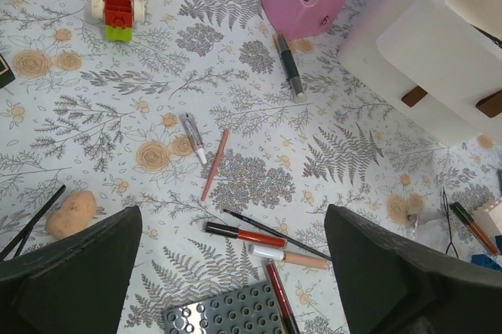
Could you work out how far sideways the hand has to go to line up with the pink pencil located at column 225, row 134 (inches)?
0.6 inches left
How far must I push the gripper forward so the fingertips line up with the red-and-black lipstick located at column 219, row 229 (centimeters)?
11.6 centimeters
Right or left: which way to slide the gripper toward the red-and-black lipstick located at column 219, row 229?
Left
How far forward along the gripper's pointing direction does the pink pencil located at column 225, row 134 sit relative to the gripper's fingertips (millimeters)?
241 millimeters
